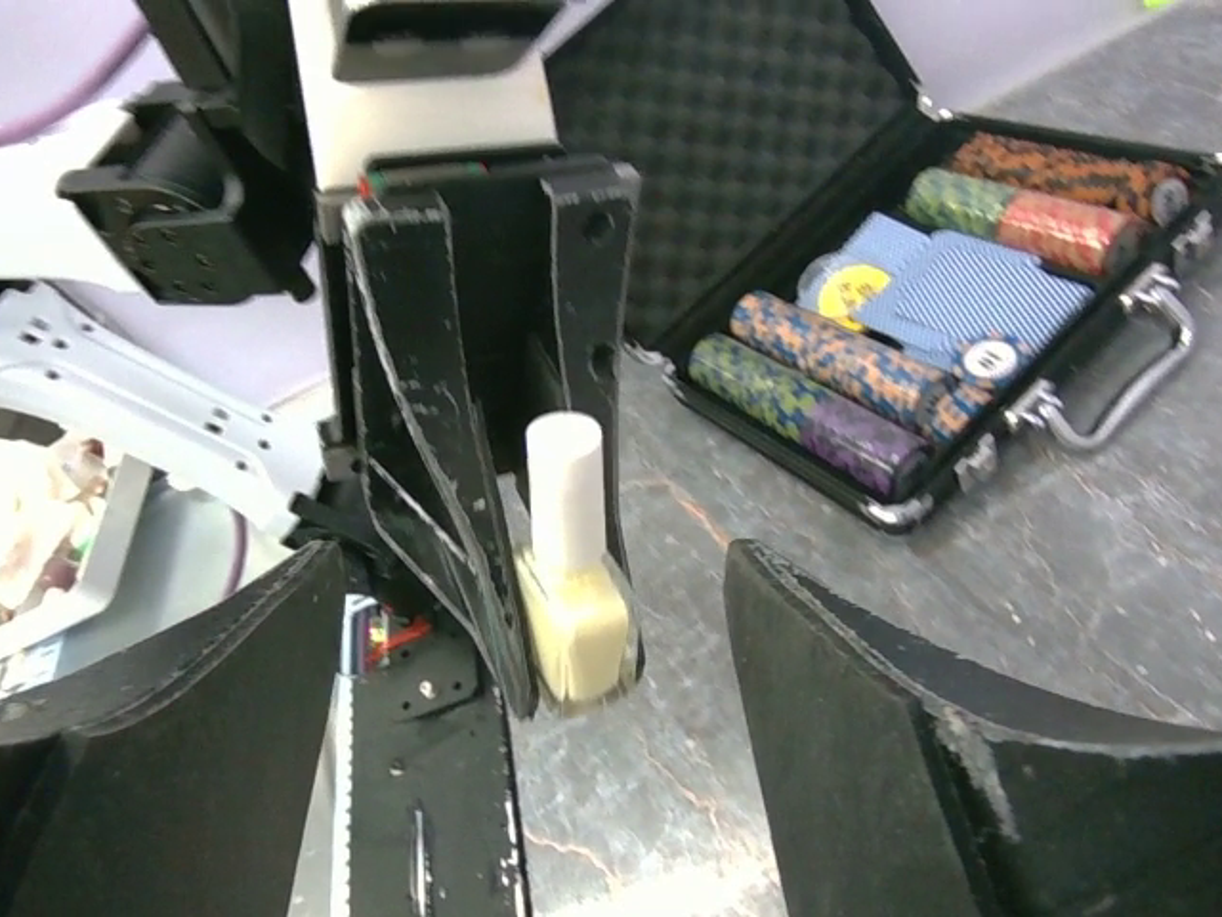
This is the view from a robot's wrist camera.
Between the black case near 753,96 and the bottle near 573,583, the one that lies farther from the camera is the black case.
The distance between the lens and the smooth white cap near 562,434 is 7 inches.
